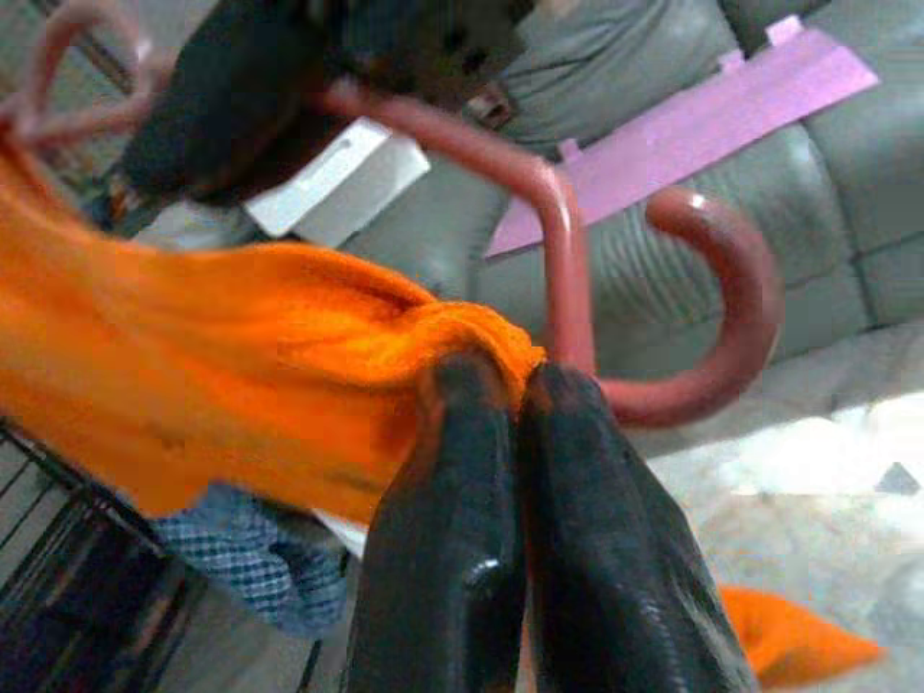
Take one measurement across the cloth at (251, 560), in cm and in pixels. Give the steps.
True size ≈ 13.0 cm
Edge pixels: (232, 592), (277, 522)
Size in pixels = sqrt((277 - 232)^2 + (592 - 522)^2) = 83 px
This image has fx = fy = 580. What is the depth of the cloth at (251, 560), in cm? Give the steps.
Depth = focal length * true size / size in pixels = 580 * 13.0 / 83 = 90.8 cm
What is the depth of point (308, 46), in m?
0.135
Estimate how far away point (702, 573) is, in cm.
6.4
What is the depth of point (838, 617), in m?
0.743
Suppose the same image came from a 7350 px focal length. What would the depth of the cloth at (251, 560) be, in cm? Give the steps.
Depth = focal length * true size / size in pixels = 7350 * 13.0 / 83 = 1151.2 cm
